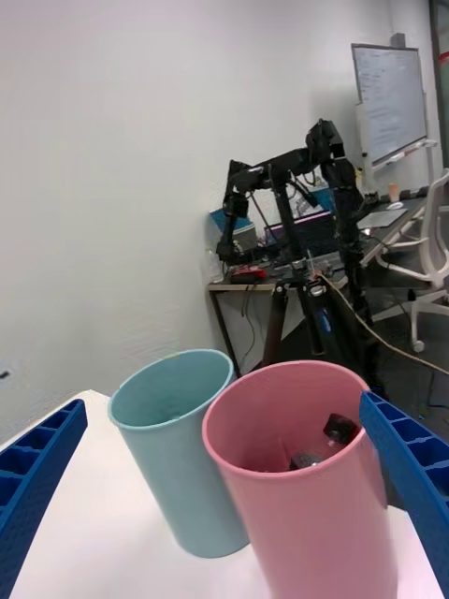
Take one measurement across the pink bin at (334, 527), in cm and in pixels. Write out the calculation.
Actual size ≈ 13.3 cm
Opposite edges: (234, 498), (380, 473)
Size in the image = √((380 − 234)² + (498 − 473)²) = 148 px
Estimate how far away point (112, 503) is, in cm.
60.5
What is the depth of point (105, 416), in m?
0.86
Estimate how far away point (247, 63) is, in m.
2.28
